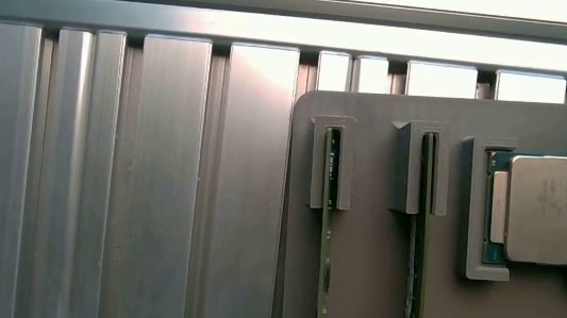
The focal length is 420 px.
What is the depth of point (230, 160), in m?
0.188
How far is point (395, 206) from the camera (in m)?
0.175
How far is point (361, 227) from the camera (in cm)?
18.0
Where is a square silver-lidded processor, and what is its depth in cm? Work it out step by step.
Location: (556, 193)
Endpoints: (552, 263), (559, 156)
Size in pixels = √((559 - 552)² + (263 - 156)²) = 107 px
True size ≈ 4.2 cm
Depth = focal length × true size / size in pixels = 420 × 4.2 / 107 = 16.5 cm
